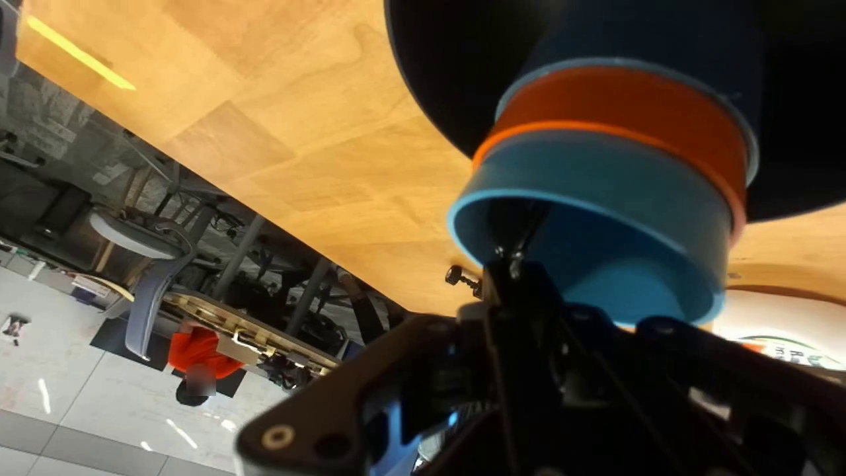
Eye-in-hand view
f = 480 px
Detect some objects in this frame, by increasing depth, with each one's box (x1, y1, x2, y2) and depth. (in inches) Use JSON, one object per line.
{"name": "orange cup", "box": [473, 66, 747, 245], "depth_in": 4.9}
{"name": "black bowl", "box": [385, 0, 846, 222], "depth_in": 8.0}
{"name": "black screw", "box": [445, 265, 482, 298], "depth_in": 21.4}

